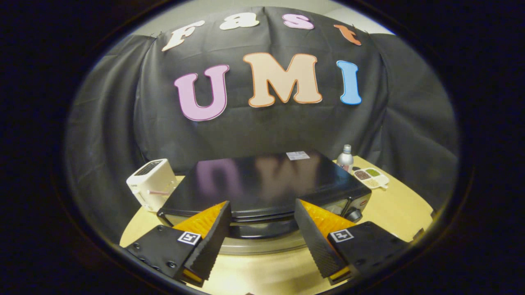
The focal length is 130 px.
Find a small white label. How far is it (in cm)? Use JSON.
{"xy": [298, 155], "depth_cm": 31.2}
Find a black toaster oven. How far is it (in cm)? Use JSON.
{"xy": [263, 184], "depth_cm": 20.2}
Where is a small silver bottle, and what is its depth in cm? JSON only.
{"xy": [345, 157], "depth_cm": 38.8}
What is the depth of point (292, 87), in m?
0.536
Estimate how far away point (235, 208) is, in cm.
15.2
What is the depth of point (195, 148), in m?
0.627
